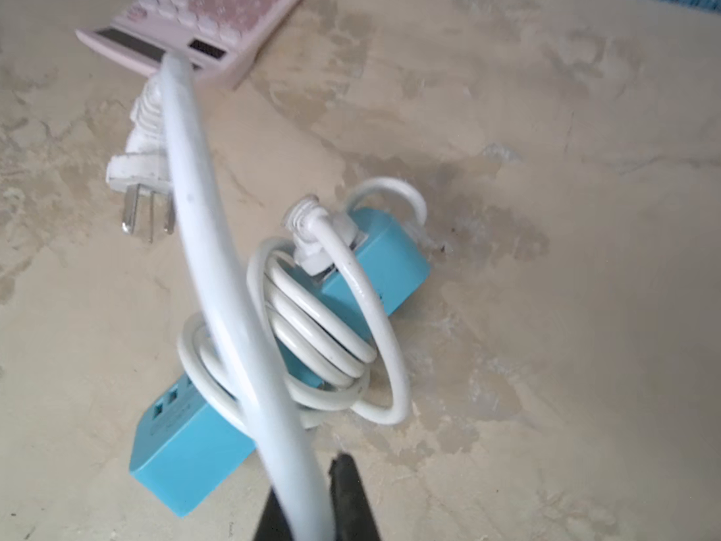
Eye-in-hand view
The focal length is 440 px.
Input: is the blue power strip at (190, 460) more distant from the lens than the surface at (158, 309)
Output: no
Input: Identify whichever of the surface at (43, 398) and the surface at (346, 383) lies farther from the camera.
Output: the surface at (43, 398)
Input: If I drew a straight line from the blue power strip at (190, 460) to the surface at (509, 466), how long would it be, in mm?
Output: about 151 millimeters
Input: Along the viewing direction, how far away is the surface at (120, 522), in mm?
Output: about 239 millimeters
